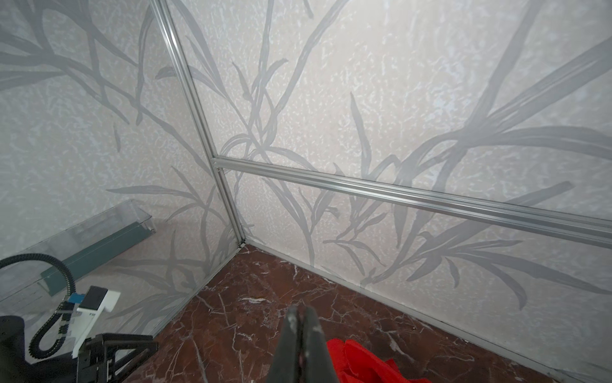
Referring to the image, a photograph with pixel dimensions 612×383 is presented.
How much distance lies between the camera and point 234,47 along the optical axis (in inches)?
22.79

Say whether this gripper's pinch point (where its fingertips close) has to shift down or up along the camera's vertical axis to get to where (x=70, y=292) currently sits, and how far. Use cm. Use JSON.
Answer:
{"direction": "down", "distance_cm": 10.0}

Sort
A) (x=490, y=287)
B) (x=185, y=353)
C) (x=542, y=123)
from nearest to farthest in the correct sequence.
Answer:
(x=542, y=123), (x=490, y=287), (x=185, y=353)

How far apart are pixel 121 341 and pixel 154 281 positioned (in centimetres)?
46.6

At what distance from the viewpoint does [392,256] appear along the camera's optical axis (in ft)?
2.08

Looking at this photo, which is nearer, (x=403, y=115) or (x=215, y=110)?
(x=403, y=115)

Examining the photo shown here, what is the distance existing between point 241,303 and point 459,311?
0.67 meters

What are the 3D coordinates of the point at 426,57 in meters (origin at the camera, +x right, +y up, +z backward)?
(0.226, 0.222, -0.378)

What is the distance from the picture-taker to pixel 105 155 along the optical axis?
1.959 ft

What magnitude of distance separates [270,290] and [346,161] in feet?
1.71

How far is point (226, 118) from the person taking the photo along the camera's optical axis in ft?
2.40

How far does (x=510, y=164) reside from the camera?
0.39 meters

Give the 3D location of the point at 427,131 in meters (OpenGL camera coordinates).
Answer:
(0.259, 0.115, -0.431)

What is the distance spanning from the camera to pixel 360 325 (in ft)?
2.12

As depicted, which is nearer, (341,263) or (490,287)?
(490,287)

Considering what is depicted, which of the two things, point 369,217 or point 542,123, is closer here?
point 542,123

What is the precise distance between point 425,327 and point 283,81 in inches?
29.44

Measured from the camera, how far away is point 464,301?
0.57 meters

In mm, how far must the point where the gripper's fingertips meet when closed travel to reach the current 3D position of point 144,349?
442

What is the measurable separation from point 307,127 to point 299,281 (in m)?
0.52

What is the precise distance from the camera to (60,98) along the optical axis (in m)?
0.51

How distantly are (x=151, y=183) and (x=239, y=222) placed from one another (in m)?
0.40

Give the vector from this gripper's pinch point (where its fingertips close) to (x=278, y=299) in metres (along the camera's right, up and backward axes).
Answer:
(-0.070, -0.299, -0.662)

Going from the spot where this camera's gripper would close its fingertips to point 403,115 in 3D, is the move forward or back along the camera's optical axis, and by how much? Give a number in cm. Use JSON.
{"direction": "forward", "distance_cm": 34.7}

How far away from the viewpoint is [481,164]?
409 mm

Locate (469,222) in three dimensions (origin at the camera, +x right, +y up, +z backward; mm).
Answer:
(376, -62, -472)

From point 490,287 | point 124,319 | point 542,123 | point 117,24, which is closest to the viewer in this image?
point 542,123
